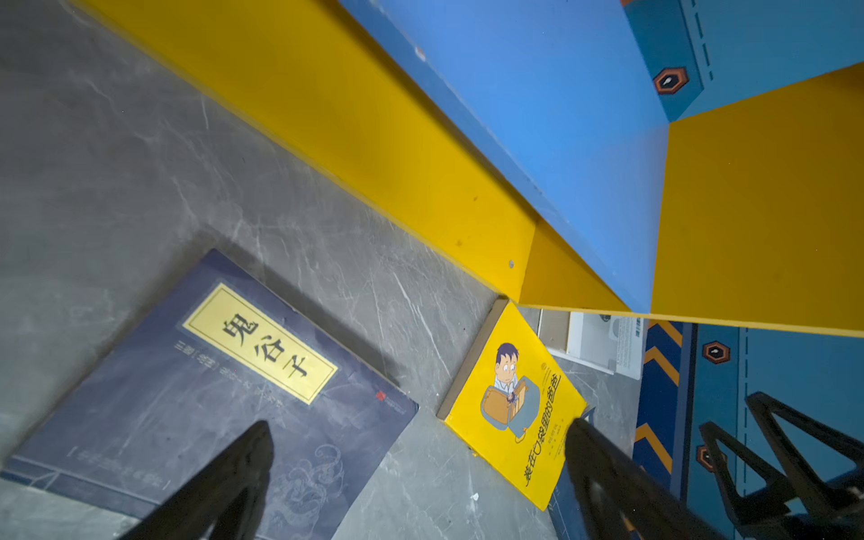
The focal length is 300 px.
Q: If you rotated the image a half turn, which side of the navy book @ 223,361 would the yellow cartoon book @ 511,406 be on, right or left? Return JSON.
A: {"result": "left"}
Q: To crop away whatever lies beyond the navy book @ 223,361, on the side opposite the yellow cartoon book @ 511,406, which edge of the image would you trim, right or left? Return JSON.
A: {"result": "left"}
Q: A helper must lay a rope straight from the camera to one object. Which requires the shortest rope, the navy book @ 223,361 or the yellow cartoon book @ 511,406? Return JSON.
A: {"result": "the navy book"}
